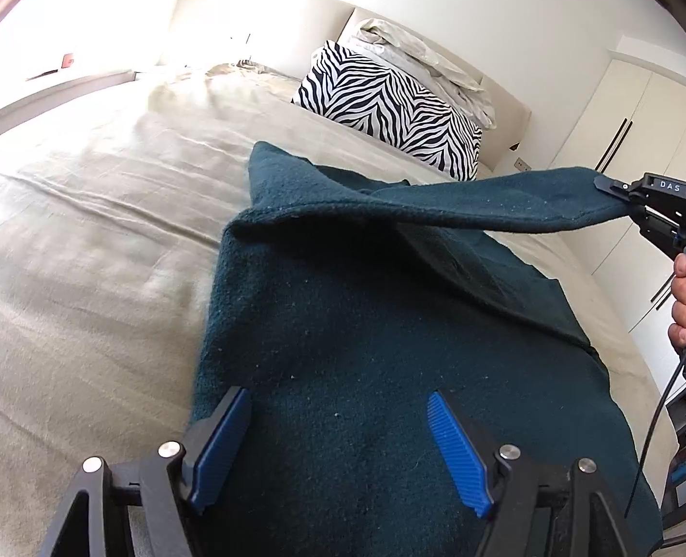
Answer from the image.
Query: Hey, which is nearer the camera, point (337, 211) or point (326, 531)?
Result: point (326, 531)
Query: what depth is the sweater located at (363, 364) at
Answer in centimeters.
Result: 14.9cm
